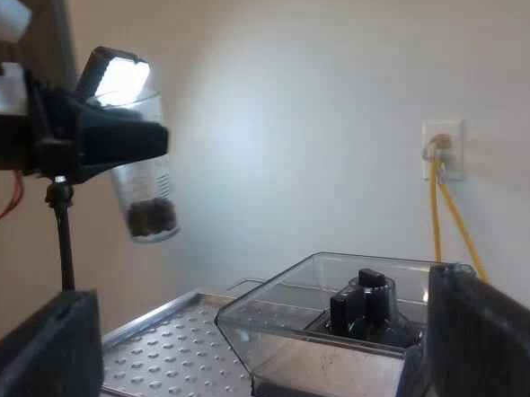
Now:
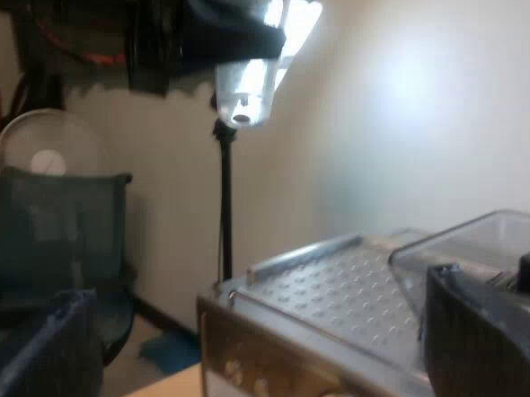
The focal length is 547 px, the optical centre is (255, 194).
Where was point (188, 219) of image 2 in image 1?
[28, 296]
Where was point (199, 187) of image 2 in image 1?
[39, 259]
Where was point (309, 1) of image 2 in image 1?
[136, 62]
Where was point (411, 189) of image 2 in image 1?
[254, 236]
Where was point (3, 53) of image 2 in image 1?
out of view
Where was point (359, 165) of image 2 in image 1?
[203, 218]
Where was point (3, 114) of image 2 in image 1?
out of view
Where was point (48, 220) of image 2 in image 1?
out of view
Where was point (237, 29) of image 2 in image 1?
moved
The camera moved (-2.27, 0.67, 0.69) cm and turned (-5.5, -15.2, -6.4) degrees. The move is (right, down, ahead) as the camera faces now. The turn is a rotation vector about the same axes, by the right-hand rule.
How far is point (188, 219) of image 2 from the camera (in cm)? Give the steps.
Match in image 1: (28, 296)
Lens distortion: small
With the camera's turn undone = (28, 296) rotated by (5.5, 15.2, 6.4) degrees = (180, 221)
Shift in x = 180 - 188 = -8 px, too small to triangulate
Depth: about 209.3 cm
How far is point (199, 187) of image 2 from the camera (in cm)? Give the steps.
Match in image 1: (39, 259)
Lens distortion: small
With the camera's turn undone = (39, 259) rotated by (5.5, 15.2, 6.4) degrees = (192, 189)
Shift in x = 192 - 199 = -7 px, too small to triangulate
Depth: about 201.3 cm
